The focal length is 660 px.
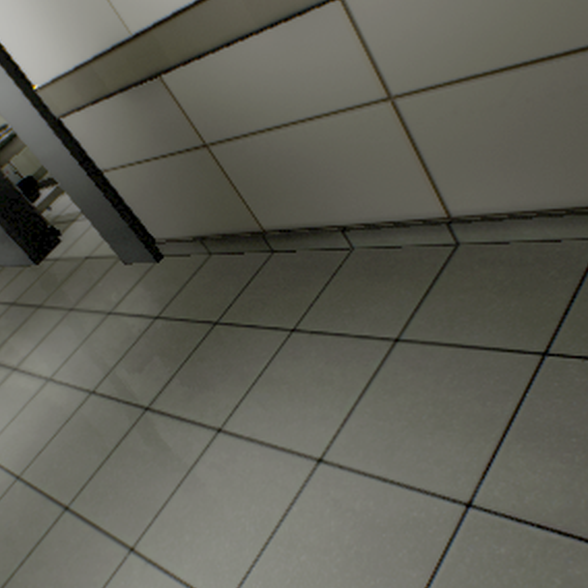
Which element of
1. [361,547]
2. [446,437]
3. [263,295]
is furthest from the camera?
[263,295]

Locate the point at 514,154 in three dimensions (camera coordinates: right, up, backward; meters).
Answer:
(0.66, 0.42, -2.09)

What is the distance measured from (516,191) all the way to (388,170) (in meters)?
0.45

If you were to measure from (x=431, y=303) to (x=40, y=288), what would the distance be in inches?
131

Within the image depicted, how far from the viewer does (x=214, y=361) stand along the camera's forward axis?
8.97ft

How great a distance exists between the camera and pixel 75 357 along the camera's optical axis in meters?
3.48

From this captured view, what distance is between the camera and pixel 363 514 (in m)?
1.78

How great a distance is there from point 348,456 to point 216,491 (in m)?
0.48

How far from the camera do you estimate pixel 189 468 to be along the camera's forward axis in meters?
2.29

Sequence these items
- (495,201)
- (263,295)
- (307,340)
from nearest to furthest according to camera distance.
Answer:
(495,201) < (307,340) < (263,295)

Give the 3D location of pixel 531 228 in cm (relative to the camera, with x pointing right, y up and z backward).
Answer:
(76, 21, -224)

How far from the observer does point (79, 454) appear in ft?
8.94

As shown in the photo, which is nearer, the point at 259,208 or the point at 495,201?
the point at 495,201

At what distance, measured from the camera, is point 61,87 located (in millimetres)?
3113

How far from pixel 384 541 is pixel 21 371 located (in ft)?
8.97

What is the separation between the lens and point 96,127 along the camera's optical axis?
10.8 feet

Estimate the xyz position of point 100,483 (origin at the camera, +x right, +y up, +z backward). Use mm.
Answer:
(-757, -736, -2491)

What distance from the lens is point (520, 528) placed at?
1.54m

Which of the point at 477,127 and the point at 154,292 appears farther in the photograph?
the point at 154,292

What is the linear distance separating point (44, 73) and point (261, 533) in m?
2.47

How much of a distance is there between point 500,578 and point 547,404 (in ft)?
1.59

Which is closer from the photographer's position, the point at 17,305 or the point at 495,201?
the point at 495,201

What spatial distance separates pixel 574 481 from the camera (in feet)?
5.13
